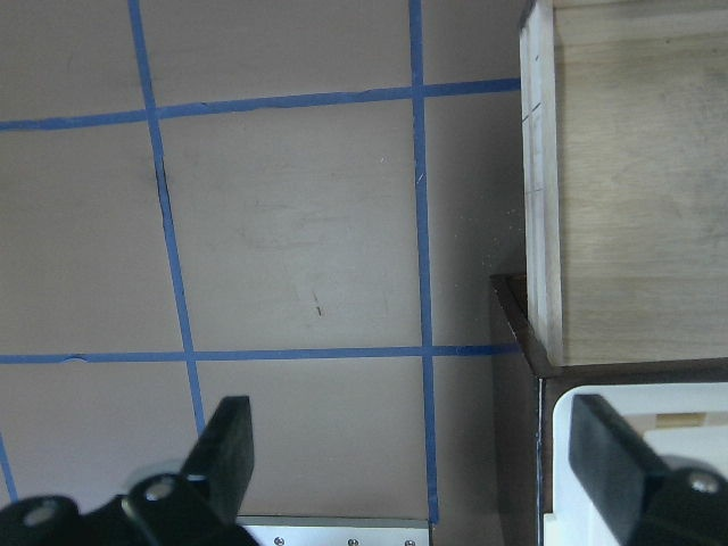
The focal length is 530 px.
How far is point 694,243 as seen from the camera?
343 millimetres

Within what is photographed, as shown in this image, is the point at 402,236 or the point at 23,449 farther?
the point at 23,449

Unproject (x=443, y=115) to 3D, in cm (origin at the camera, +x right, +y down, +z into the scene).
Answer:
(6.0, -13.4, 45.6)

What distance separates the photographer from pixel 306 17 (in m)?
0.45

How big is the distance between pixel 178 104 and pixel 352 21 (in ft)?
0.56

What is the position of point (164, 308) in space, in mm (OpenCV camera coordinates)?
(-207, 37, 528)

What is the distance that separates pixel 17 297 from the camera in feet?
1.78

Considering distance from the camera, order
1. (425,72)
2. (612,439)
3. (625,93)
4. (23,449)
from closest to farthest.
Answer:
(612,439) → (625,93) → (425,72) → (23,449)

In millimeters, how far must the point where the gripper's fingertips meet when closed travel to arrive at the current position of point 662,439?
190

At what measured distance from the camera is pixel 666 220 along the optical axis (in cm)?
34.4

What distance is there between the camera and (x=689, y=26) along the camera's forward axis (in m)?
0.33

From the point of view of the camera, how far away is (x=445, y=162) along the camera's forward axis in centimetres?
46.5

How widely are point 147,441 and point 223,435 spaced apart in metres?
0.52

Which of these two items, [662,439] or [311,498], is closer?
[662,439]

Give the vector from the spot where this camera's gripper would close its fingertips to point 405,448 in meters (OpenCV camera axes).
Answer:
(0.022, 0.141, 0.381)

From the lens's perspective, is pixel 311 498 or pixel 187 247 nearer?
pixel 187 247

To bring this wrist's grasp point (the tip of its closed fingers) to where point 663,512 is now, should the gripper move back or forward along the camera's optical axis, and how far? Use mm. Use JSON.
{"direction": "back", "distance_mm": 72}

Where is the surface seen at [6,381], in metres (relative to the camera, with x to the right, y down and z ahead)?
(-0.394, 0.118, 0.569)

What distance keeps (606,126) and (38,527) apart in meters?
0.36

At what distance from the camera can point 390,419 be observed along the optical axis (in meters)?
0.53

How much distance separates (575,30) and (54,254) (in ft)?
1.64

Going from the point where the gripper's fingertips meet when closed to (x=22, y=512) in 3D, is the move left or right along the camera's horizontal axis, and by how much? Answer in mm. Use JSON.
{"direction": "left", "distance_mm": 72}

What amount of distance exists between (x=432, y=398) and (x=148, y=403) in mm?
297

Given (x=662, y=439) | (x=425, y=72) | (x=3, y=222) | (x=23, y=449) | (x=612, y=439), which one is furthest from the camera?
(x=23, y=449)

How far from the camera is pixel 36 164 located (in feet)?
1.66

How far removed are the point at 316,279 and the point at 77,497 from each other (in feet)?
1.27

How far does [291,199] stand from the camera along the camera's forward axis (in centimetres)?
48.8
